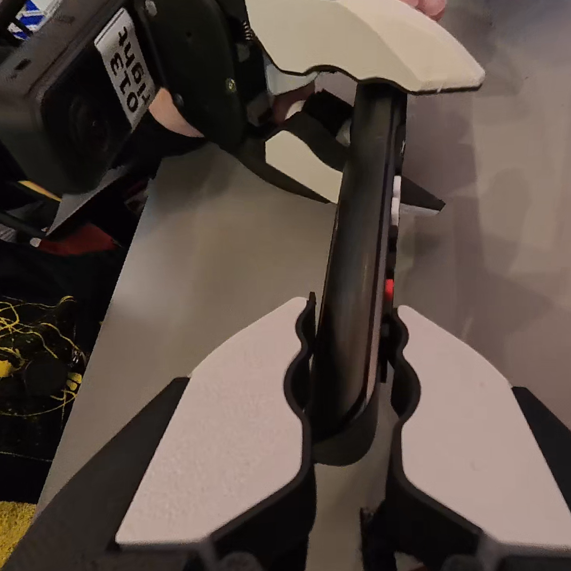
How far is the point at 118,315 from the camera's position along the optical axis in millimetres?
390

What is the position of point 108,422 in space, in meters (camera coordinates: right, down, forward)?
(-0.121, 0.099, 0.316)

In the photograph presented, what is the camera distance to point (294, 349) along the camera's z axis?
10.2cm

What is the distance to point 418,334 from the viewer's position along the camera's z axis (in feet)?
0.343

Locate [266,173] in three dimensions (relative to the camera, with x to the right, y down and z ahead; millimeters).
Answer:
(-7, -58, 243)

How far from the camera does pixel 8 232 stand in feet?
3.511

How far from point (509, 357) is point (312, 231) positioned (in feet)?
0.498

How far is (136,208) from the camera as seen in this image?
718mm

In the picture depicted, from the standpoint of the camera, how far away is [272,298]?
267 mm

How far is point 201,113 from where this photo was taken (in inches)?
9.26

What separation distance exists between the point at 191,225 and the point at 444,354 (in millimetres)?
317

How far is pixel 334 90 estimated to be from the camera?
0.352 meters

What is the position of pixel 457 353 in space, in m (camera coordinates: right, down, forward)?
(0.042, 0.017, 0.096)

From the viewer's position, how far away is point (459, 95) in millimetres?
251
